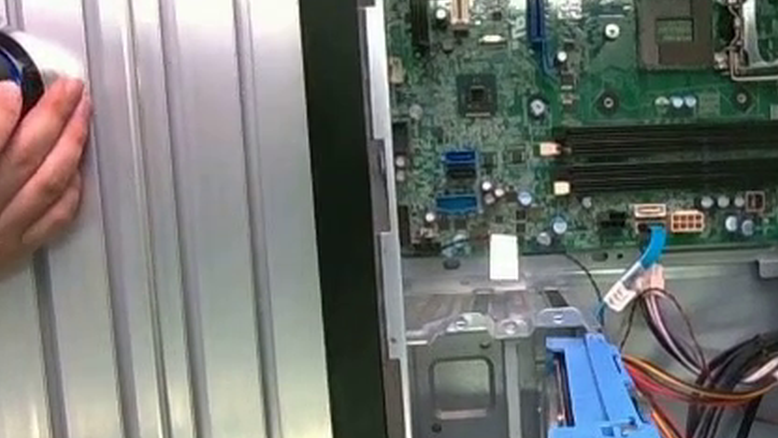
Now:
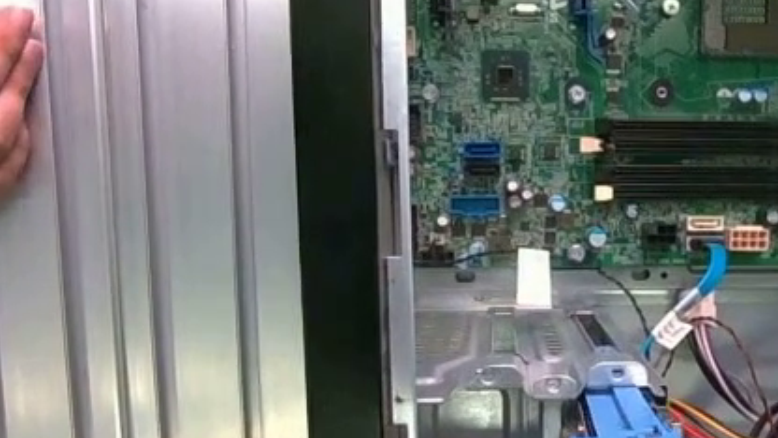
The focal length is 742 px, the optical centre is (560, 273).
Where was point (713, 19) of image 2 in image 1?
[648, 40]
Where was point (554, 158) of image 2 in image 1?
[521, 161]
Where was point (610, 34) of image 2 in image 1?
[562, 57]
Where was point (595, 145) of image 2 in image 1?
[553, 148]
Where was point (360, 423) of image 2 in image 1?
[365, 360]
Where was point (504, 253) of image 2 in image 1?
[483, 242]
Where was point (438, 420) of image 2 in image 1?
[434, 386]
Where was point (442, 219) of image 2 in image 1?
[429, 216]
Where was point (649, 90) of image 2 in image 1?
[598, 101]
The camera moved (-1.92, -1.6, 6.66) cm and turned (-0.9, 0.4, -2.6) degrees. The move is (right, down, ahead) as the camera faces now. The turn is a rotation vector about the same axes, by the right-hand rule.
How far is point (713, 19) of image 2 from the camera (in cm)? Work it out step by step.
In image 1: (648, 40)
Lens distortion: small
With the camera's turn undone = (648, 40) rotated by (0.9, -0.4, 2.6) degrees = (654, 31)
Parallax in x = 654 - 713 = -59 px
Pixels from centre = 654 - 560 = 94 px
Depth = (focal length * move right - pixels from centre * move ahead) / parallax = (742 * (-1.92) - 94 * 6.66) / (-59) = (-1424.64 - 626.04) / (-59) = -2050.68 / (-59) = 34.8 cm
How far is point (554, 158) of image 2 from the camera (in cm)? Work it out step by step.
In image 1: (521, 161)
Lens distortion: small
With the camera's turn undone = (521, 161) rotated by (0.9, -0.4, 2.6) degrees = (521, 147)
Parallax in x = 521 - 554 = -33 px
Pixels from centre = 521 - 560 = -39 px
Depth = (focal length * move right - pixels from centre * move ahead) / parallax = (742 * (-1.92) - (-39) * 6.66) / (-33) = (-1424.64 - (-259.74)) / (-33) = -1164.9 / (-33) = 35.3 cm
